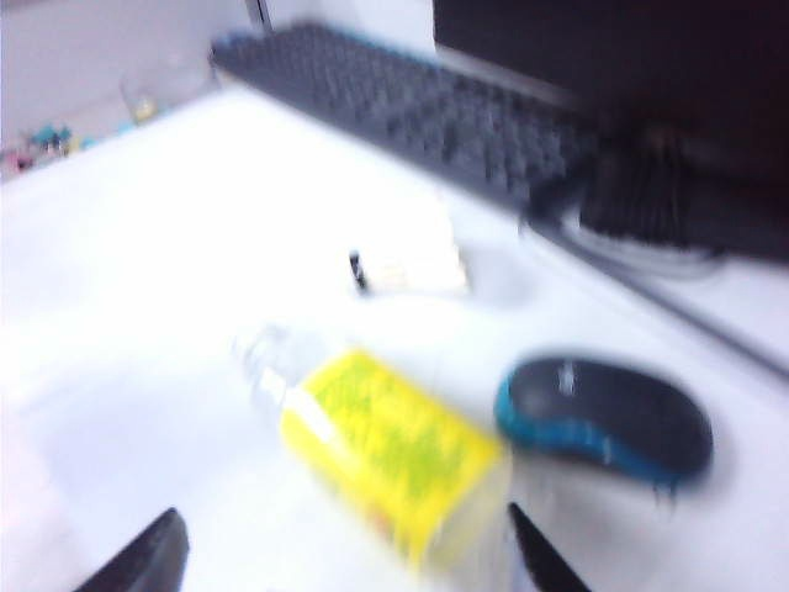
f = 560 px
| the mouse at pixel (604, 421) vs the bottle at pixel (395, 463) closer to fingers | The bottle. |
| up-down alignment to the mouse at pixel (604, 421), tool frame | Down 9.2 cm. |
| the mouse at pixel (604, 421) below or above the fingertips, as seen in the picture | Above. |
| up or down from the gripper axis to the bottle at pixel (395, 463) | Down. |
